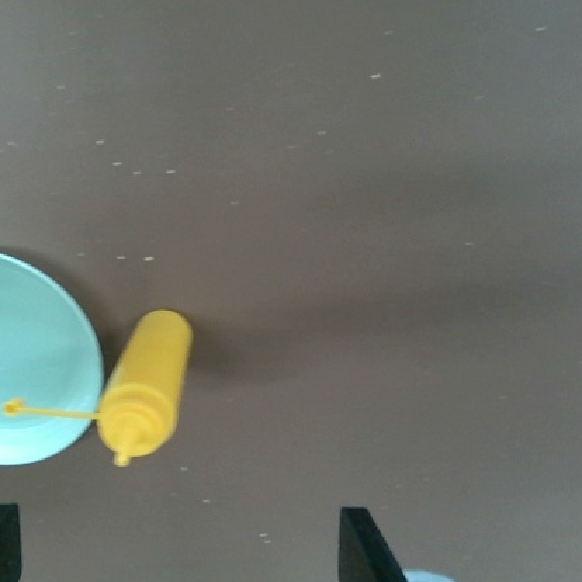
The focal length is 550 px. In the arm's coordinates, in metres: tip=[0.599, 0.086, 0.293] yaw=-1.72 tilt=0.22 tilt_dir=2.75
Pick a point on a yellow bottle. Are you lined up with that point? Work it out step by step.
Yellow bottle: pixel (141, 399)
Going straight down, the gripper lands at: (223, 276)
Offset right in the image ≈ -0.044 m
Offset up in the image ≈ -0.041 m
Image right, in the arm's axes = (cos(yaw), sin(yaw)) = (cos(-1.72), sin(-1.72)) = (-0.149, -0.989)
Image up, in the arm's axes = (-sin(yaw), cos(yaw)) = (0.989, -0.149)
Move = offset right × image right + offset up × image up = -0.044 × (-0.149, -0.989) + (-0.041) × (0.989, -0.149) = (-0.034, 0.050) m
Target = tip + move = (0.599, 0.086) + (-0.034, 0.050) = (0.565, 0.136) m
Length of the move = √((-0.034)² + 0.050²) = 0.060 m
Lined up (within 0.02 m)? 0.060 ≥ 0.02, so no
